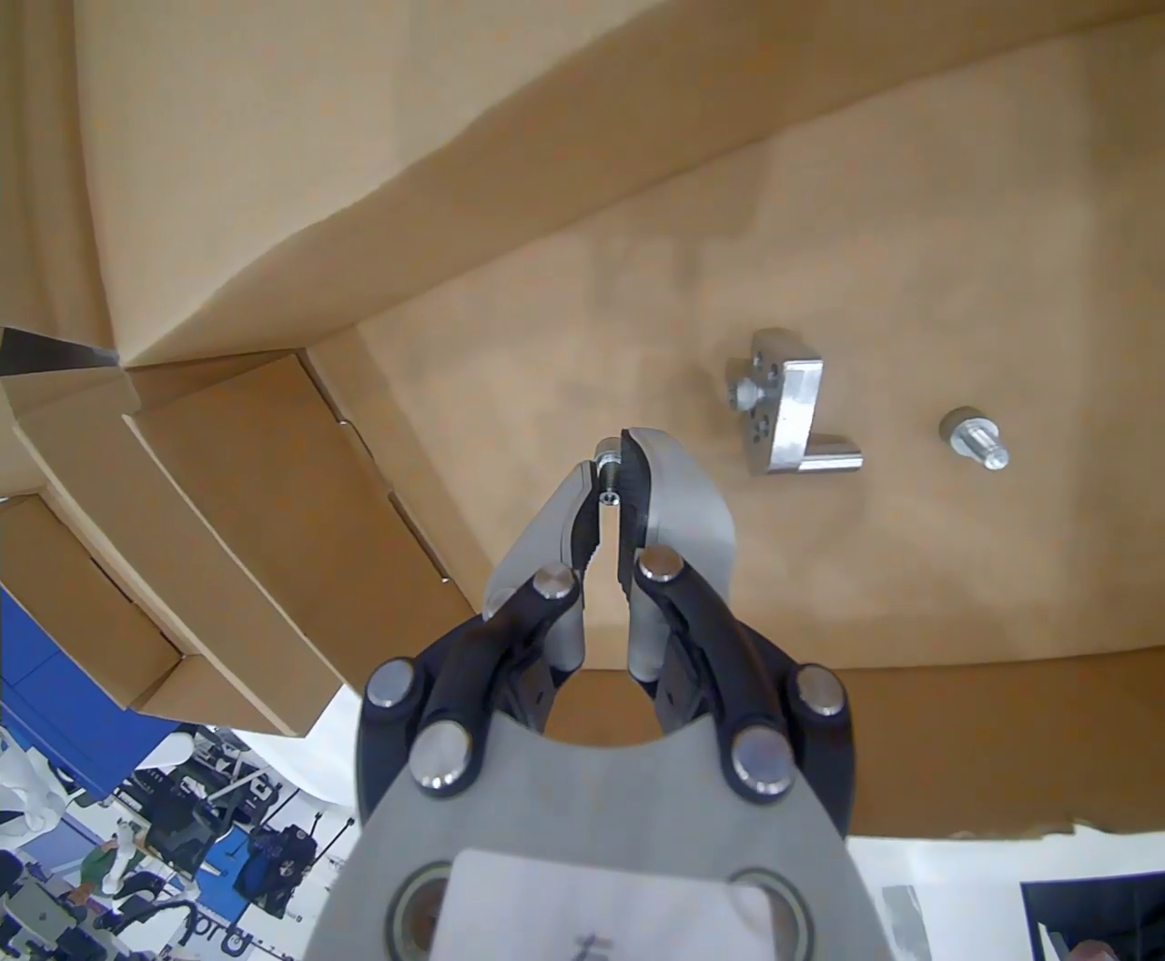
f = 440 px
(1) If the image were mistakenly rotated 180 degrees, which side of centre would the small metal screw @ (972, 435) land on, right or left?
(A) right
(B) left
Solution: (B) left
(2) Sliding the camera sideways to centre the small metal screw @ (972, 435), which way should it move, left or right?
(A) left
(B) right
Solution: (B) right
